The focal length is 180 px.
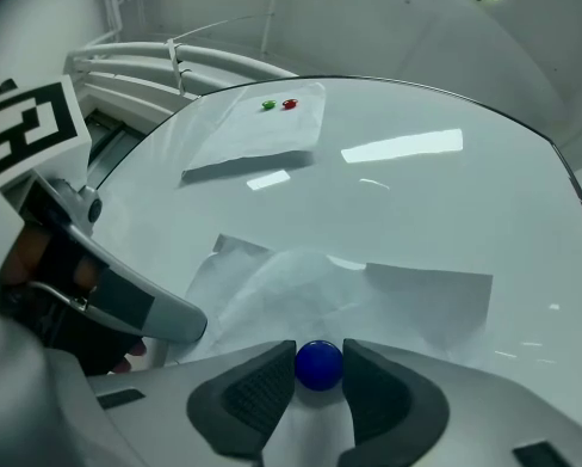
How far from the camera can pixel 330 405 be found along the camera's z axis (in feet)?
0.246

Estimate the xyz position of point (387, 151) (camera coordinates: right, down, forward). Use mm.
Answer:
(106, -98, 181)

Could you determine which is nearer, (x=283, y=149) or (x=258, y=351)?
(x=258, y=351)

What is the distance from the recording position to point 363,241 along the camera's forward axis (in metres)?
0.128

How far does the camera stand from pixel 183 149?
0.326 metres

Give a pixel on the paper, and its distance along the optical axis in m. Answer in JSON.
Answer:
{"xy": [346, 289], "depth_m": 0.110}

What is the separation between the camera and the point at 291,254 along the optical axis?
5.38 inches

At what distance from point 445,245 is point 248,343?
6.33 inches

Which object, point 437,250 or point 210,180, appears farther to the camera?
point 210,180

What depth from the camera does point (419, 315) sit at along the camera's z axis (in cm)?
8.7

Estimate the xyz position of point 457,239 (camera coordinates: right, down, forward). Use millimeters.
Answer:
(130, 2, 106)

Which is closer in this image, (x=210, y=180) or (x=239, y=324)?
(x=239, y=324)

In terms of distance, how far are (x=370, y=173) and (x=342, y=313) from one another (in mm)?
136

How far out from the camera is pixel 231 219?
0.177 m

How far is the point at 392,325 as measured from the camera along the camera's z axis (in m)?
0.089

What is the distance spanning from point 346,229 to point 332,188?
0.164 feet

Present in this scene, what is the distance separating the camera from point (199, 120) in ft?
1.378

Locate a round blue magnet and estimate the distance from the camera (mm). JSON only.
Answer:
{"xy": [319, 363], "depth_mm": 92}
